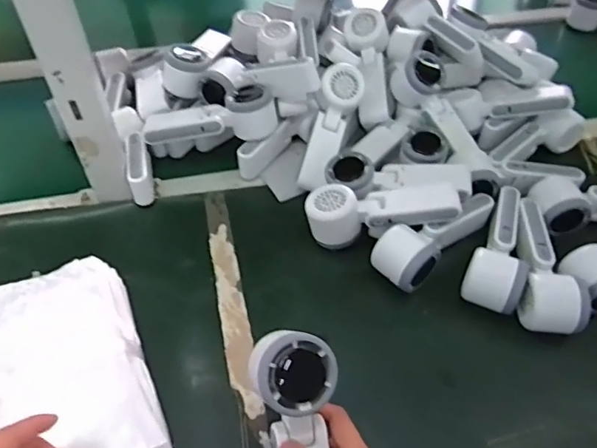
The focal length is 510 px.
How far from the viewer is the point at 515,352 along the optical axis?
492 millimetres

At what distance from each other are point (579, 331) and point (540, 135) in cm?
29.3

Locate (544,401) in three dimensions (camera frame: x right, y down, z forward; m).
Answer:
(0.224, 0.161, 0.452)

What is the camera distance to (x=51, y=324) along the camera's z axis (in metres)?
0.47

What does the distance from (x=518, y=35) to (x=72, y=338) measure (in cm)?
78.8

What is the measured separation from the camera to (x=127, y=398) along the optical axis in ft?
1.41

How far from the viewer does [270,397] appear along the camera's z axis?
35.7cm

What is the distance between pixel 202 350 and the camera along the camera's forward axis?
504 millimetres

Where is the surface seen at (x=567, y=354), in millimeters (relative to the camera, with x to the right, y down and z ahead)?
(256, 124, 473)

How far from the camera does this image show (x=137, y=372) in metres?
0.46

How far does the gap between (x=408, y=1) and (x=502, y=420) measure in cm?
57.8

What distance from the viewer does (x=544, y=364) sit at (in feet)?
1.55

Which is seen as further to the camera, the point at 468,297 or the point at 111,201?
the point at 111,201

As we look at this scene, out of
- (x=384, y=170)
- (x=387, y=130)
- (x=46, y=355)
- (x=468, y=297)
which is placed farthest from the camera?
(x=387, y=130)

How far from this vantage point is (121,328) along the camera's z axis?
0.48m

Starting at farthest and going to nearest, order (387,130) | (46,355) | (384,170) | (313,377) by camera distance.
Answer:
(387,130)
(384,170)
(46,355)
(313,377)

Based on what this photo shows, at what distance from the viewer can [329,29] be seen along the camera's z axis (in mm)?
752

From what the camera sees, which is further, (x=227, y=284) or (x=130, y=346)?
(x=227, y=284)

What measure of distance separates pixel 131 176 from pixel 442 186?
357 mm

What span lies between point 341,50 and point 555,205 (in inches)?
12.82

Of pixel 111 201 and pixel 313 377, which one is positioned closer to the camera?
pixel 313 377

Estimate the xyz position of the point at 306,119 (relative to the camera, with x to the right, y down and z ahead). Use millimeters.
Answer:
(12, -141, 683)

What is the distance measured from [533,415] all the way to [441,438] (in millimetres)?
85
